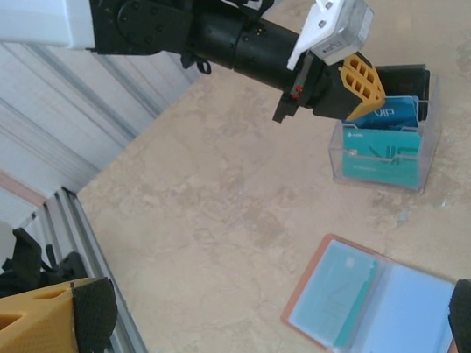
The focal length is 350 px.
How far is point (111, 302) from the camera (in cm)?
9.4
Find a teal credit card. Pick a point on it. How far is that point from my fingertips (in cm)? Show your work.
Where the fingertips would meet: at (280, 294), depth ≈ 9.4 cm
Teal credit card: at (376, 155), depth ≈ 38.3 cm
Forward = object depth - fingertip depth = 38.3 - 9.4 = 28.9 cm
Right of the fingertips ≈ 10.9 cm
Down from the fingertips ≈ -5.1 cm
Straight-line distance = √(forward² + right² + down²) = √(28.9² + 10.9² + (-5.1)²) = 31.3 cm
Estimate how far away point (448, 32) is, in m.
0.492
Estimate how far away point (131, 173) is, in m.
0.636
